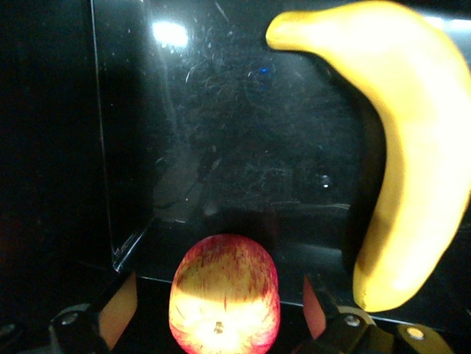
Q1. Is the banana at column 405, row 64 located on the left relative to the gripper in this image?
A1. no

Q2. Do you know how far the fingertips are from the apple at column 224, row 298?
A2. 0.015 meters

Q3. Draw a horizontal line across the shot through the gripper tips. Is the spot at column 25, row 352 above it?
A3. no

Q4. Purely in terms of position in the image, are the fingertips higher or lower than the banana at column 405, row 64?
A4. lower

